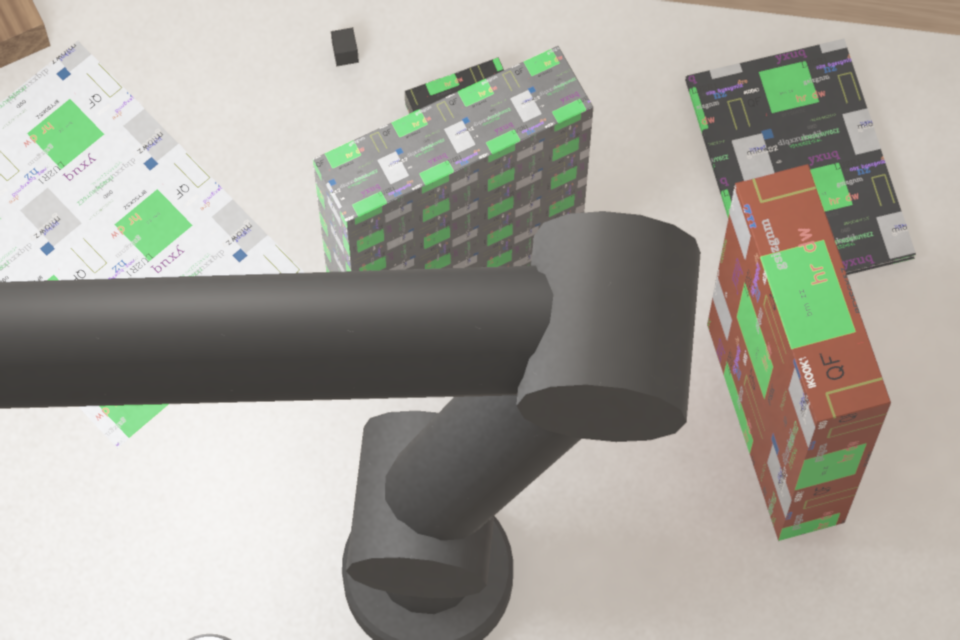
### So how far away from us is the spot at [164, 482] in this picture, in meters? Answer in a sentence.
The spot at [164, 482] has a depth from the camera of 2.45 metres.

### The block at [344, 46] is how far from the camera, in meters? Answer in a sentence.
The block at [344, 46] is at a depth of 2.56 metres.

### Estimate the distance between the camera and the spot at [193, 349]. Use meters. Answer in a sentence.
The z-distance from the camera to the spot at [193, 349] is 1.84 metres.

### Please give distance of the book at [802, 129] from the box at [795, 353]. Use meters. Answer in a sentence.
The book at [802, 129] and the box at [795, 353] sit about 0.41 metres from each other.

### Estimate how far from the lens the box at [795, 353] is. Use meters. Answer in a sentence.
From where the picture was taken, the box at [795, 353] is about 2.18 metres away.

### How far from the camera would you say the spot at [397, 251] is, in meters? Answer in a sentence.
The distance from the camera to the spot at [397, 251] comes out to 2.30 metres.

